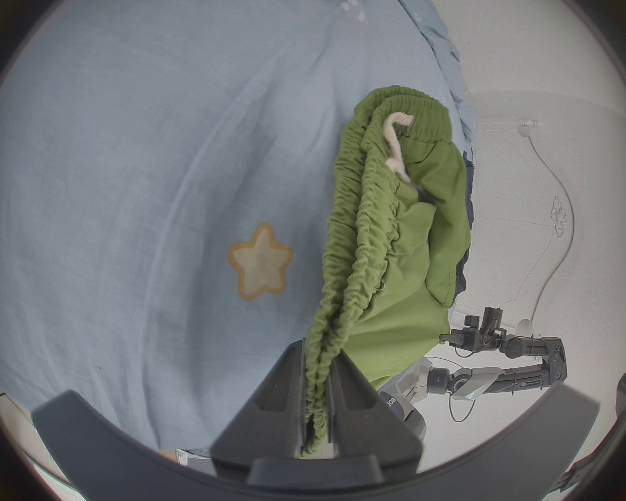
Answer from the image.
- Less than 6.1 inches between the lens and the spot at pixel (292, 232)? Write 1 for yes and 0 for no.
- 1
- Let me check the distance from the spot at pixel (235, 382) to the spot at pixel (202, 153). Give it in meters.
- approximately 0.121 meters
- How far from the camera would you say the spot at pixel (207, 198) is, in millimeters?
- approximately 66 millimeters
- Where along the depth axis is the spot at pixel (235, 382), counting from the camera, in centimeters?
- approximately 8.4 centimeters
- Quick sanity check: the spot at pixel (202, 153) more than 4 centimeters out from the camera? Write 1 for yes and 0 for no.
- 1
